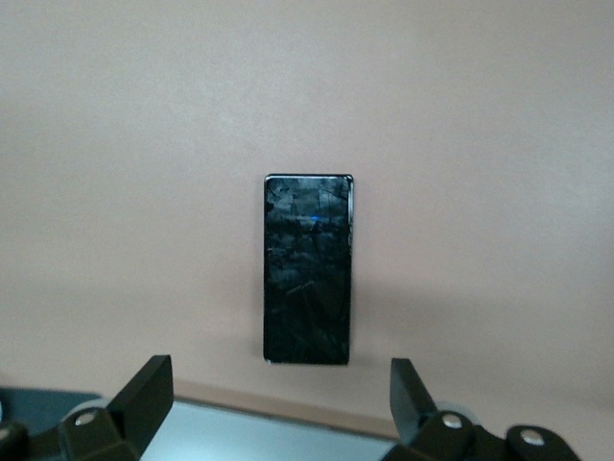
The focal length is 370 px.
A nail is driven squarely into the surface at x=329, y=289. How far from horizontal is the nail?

90°.

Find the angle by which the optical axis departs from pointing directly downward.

5°.

